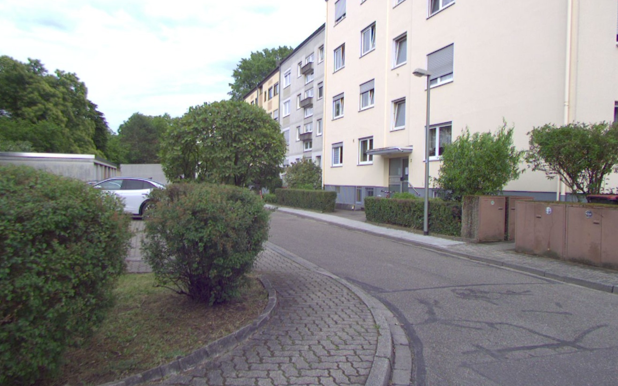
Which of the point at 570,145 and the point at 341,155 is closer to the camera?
the point at 570,145

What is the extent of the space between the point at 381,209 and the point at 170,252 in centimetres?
1223

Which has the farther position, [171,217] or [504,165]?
[504,165]

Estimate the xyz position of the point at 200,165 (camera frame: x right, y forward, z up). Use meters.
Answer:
(-1.76, 7.42, 0.43)

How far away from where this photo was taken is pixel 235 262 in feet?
28.0

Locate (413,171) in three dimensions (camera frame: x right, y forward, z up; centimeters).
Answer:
(434, 1986, 87)

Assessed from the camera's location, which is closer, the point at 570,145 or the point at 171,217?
the point at 171,217

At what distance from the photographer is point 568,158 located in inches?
400

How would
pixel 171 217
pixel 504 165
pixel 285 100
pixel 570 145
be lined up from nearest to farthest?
pixel 171 217, pixel 570 145, pixel 504 165, pixel 285 100

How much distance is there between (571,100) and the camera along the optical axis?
12718mm

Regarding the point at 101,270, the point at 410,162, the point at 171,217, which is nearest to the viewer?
the point at 171,217

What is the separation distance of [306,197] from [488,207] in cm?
1263

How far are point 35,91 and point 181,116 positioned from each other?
4726 centimetres

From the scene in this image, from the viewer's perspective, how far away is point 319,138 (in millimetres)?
36213

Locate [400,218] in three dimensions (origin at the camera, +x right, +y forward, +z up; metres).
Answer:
(2.89, 15.16, -0.80)

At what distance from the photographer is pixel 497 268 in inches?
344

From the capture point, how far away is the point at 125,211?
329 cm

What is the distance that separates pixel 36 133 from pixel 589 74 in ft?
133

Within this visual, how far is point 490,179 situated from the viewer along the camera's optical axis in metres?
12.8

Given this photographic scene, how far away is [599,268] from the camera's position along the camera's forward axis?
8334 mm

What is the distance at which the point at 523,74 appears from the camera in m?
14.3

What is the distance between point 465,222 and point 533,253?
7.44ft

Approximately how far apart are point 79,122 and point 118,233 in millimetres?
55122
